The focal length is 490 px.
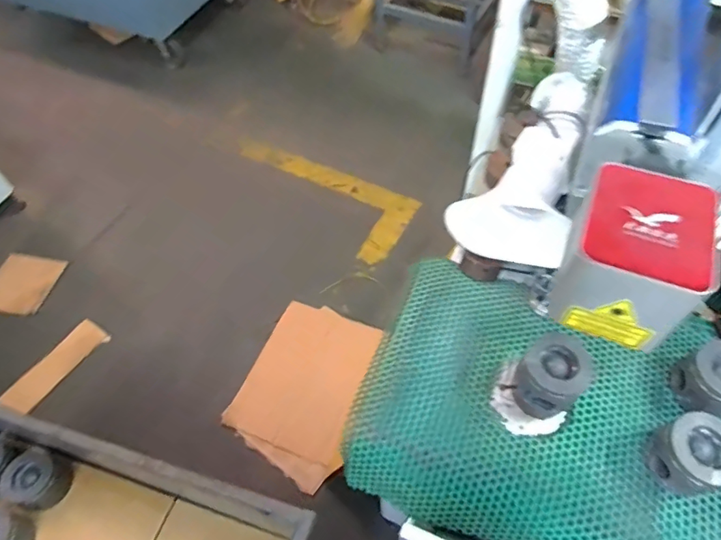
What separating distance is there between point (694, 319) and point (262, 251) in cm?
165.8

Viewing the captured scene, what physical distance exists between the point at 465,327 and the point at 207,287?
4.803ft

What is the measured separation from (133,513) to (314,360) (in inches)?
28.83

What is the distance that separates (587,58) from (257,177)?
156.0cm

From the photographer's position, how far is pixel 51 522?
955 mm

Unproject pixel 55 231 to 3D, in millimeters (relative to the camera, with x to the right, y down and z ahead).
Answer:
(-1186, -151, 1967)

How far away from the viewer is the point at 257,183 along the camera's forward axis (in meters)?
2.19

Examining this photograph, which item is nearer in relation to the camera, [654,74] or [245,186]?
[654,74]

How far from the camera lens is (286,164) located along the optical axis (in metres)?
2.17

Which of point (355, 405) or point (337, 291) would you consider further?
point (337, 291)

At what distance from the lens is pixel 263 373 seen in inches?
62.69

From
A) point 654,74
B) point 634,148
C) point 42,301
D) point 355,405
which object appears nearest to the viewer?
point 634,148

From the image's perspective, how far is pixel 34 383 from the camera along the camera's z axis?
162.8 cm

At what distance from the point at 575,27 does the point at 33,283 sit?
6.300 ft

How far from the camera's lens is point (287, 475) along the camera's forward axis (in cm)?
143.0

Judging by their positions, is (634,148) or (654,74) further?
(654,74)

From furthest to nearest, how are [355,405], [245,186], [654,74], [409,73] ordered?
[409,73] → [245,186] → [355,405] → [654,74]

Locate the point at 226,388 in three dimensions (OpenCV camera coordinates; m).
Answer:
(-0.477, 0.423, 1.787)

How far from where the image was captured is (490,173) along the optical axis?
80.8cm

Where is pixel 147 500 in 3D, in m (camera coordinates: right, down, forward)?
(-0.409, 0.445, 0.967)

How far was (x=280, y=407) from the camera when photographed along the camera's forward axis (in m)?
1.54

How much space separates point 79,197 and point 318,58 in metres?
1.28

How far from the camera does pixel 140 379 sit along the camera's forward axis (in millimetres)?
1778
